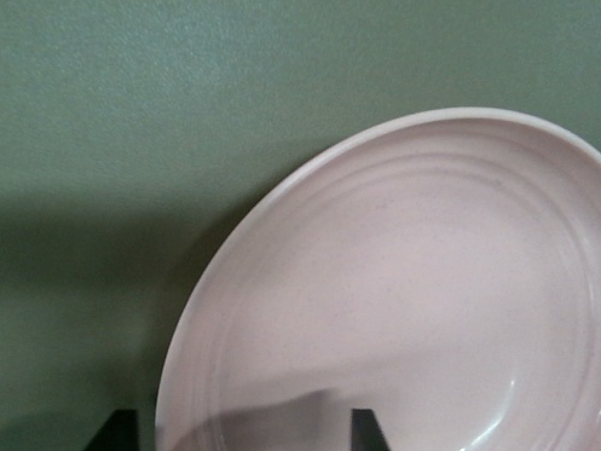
What distance is the point at (71, 414) from the camera at in cm? Format: JSON
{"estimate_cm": 13.9}
Estimate how far the point at (3, 156) lies from the point at (114, 136) in the physical scene. Answer in cm. Format: JSON
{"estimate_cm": 3.0}
How far back from the lens is the point at (489, 342) in cm? Format: JSON
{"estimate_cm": 18.6}
Estimate the distance between the camera and the point at (3, 156). Answer in cm. Format: JSON
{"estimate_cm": 12.3}
Quick one: depth of the point at (93, 429) in cm? Format: JSON
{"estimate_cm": 14.2}
